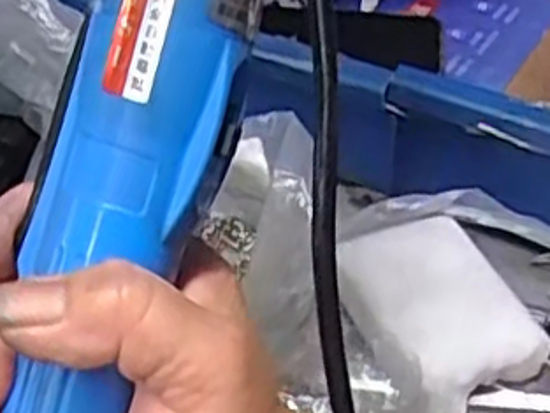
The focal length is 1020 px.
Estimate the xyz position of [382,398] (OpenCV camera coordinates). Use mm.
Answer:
(42, 76, 402)

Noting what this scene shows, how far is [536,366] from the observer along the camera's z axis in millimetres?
403

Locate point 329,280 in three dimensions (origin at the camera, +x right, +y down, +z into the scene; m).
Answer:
(0.016, 0.021, 0.292)

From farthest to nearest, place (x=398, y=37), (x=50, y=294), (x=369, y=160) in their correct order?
(x=398, y=37), (x=369, y=160), (x=50, y=294)

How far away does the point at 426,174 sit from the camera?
46.4 cm

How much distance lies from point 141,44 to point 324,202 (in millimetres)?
85

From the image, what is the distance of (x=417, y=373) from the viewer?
376mm

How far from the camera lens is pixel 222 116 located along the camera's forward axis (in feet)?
0.757

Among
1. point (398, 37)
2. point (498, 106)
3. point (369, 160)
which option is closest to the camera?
point (498, 106)

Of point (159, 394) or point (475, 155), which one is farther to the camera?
point (475, 155)

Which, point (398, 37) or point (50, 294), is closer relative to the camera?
point (50, 294)

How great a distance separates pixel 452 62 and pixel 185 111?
385mm

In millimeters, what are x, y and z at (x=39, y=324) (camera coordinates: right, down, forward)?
(-50, 25, 215)

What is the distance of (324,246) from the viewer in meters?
0.292

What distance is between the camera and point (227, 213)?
482 millimetres

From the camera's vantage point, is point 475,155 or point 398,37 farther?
point 398,37

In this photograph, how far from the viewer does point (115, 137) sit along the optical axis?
0.228 meters

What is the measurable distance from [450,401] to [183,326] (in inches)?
7.53

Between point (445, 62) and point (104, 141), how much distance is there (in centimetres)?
39.0

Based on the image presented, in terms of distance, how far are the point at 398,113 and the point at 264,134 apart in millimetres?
58

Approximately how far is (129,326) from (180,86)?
5.4 centimetres

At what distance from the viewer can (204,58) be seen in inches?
8.89

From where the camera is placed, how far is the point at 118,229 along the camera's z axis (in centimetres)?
23.1
